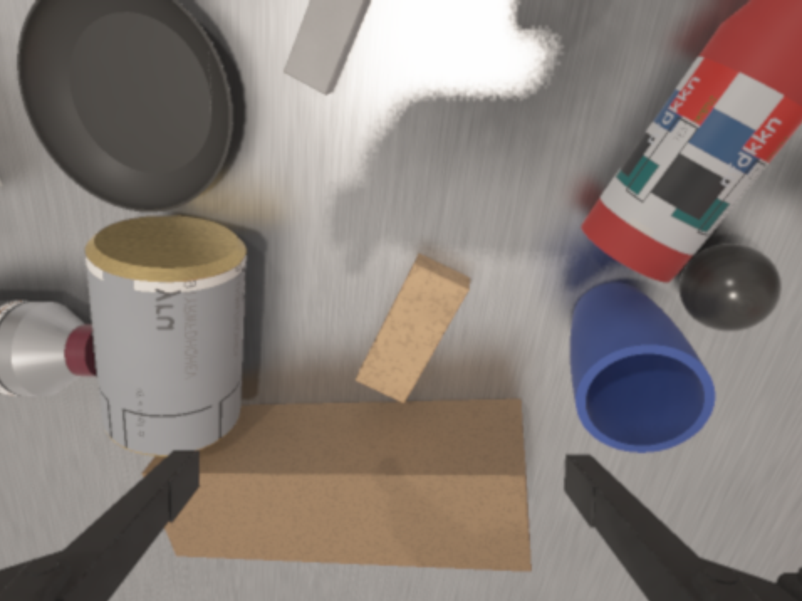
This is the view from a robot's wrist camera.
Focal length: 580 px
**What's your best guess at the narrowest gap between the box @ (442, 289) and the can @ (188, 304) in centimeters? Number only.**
6.4

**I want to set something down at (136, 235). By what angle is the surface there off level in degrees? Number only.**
90

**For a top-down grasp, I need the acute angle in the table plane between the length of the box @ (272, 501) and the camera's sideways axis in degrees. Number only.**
8

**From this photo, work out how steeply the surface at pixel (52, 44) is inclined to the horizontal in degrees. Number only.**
36

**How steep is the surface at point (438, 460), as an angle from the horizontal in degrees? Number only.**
90

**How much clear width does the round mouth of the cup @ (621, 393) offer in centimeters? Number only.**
4.5

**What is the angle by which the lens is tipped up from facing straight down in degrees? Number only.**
27

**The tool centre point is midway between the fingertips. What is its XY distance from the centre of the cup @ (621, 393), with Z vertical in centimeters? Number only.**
9.5

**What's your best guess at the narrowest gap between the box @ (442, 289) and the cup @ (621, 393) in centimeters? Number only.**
5.2

